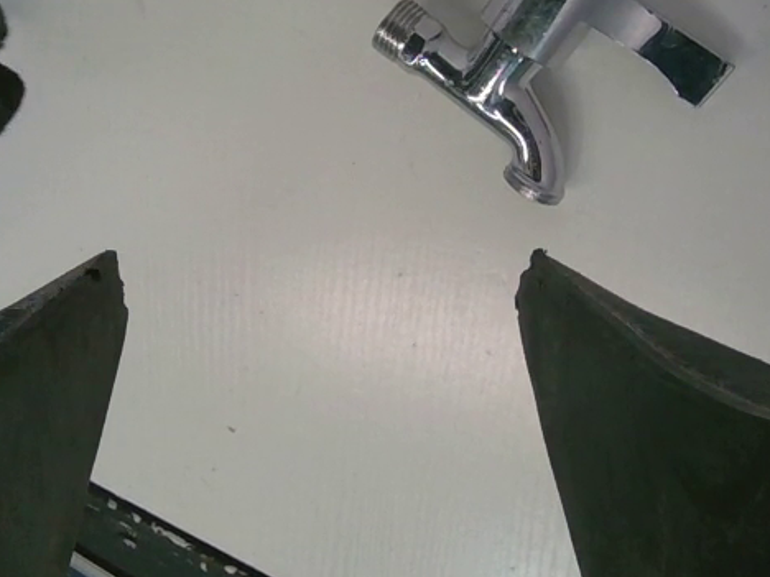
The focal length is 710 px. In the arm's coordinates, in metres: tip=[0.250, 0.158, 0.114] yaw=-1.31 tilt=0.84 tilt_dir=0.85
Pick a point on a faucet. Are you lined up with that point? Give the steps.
Faucet: at (553, 2)
Where the gripper would land if it went straight down: (492, 177)
Offset right in the picture ≈ 0.022 m
Offset up in the picture ≈ 0.056 m
Picture right, in the arm's axes = (cos(yaw), sin(yaw)) = (cos(-1.31), sin(-1.31)) = (0.258, -0.966)
Picture up, in the arm's axes = (-sin(yaw), cos(yaw)) = (0.966, 0.258)
Move = offset right × picture right + offset up × picture up = 0.022 × (0.258, -0.966) + 0.056 × (0.966, 0.258) = (0.060, -0.007) m
New position = tip + move = (0.250, 0.158) + (0.060, -0.007) = (0.310, 0.151) m
Distance to move = √(0.060² + (-0.007)²) = 0.060 m
Lined up (within 0.02 m)? 0.060 ≥ 0.02, so no
